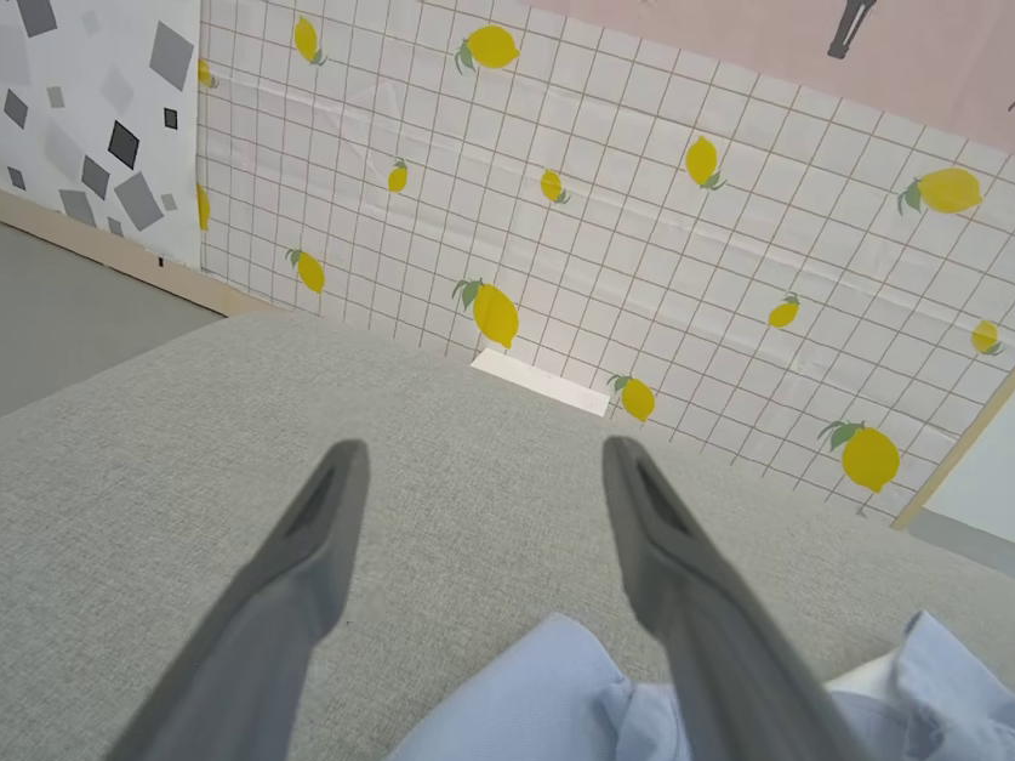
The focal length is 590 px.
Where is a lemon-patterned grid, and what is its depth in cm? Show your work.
Location: (649, 265)
Endpoints: (571, 379), (684, 52)
Size in pixels = √((684 - 571)² + (379 - 52)²) = 346 px
True size ≈ 45.8 cm
Distance = focal length · true size / size in pixels = 590 · 45.8 / 346 = 78.1 cm
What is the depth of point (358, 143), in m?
0.894
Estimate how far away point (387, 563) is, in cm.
25.8
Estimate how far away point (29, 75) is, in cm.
104.3
